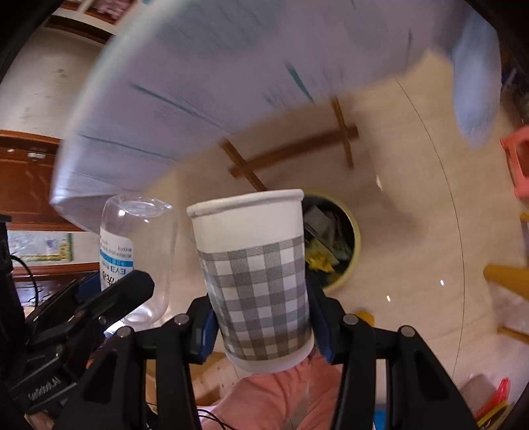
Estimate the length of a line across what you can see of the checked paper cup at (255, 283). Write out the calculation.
True size ≈ 4.1 cm
Edges: (208, 292), (304, 275)
Size in the image = sqrt((304 - 208)^2 + (292 - 275)^2) = 97 px
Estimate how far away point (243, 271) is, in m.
0.071
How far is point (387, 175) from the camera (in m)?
0.567
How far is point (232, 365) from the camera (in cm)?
81.4
